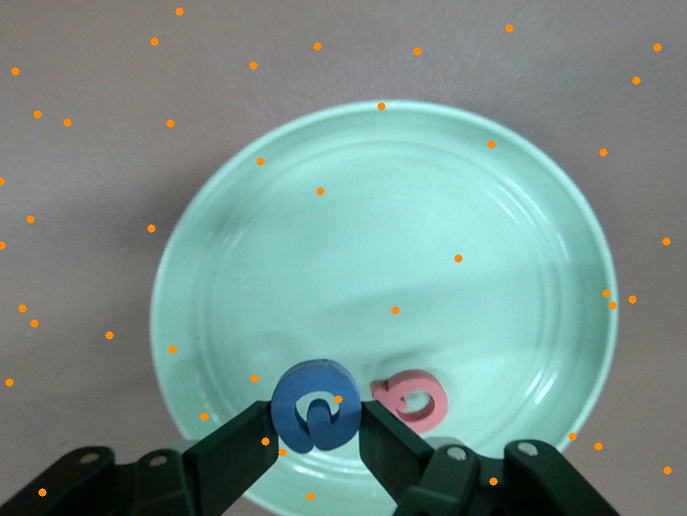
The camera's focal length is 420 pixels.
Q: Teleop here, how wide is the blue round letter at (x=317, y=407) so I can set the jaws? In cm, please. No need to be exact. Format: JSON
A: {"value_cm": 3}
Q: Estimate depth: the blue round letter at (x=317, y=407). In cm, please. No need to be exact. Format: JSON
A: {"value_cm": 15}
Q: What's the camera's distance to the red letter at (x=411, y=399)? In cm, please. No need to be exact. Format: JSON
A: {"value_cm": 21}
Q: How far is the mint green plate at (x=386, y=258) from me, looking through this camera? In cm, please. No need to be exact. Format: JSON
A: {"value_cm": 19}
